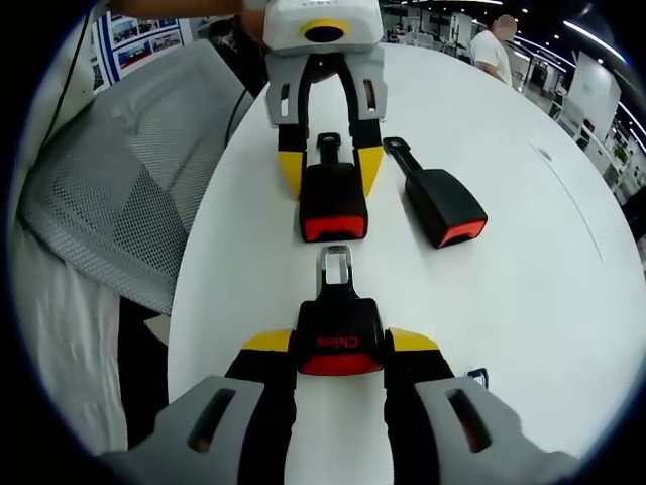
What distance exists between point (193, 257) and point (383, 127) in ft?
0.93

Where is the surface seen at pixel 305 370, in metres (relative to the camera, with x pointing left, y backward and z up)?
(0.013, -0.102, -0.071)

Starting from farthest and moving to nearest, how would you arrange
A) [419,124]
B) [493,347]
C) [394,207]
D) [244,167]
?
[419,124], [244,167], [394,207], [493,347]

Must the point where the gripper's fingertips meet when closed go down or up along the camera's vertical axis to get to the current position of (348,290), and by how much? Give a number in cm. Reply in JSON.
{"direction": "up", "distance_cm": 2.9}

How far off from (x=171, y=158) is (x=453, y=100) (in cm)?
52.6

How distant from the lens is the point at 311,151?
9.37 inches

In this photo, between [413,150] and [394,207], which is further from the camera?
[413,150]

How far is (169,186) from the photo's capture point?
190mm

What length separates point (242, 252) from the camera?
0.561ft

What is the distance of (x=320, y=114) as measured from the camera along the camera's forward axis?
0.958ft

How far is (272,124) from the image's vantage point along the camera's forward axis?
145 mm

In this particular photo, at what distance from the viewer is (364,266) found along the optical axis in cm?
16.0

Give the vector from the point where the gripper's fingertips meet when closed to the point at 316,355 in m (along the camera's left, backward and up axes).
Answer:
(0.010, 0.023, 0.001)

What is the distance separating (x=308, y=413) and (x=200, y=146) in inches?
13.17

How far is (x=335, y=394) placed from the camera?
11.1 centimetres

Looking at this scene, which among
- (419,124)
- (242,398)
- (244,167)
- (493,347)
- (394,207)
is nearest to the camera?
(242,398)

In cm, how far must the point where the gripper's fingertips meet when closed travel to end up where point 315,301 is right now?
2.7

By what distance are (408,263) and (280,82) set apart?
0.566ft

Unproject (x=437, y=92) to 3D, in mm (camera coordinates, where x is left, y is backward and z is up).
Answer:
(-247, -352, 336)

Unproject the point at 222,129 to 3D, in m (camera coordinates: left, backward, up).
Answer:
(0.176, -0.290, 0.185)

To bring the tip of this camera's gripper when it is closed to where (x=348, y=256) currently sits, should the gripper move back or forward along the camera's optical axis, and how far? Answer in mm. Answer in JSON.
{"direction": "forward", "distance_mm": 34}

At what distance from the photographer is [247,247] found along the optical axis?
6.83 inches

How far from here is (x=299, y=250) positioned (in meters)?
0.17

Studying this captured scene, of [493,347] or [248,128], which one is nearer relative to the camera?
[493,347]

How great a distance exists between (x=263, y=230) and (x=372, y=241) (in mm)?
93

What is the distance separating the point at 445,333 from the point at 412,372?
0.08 metres
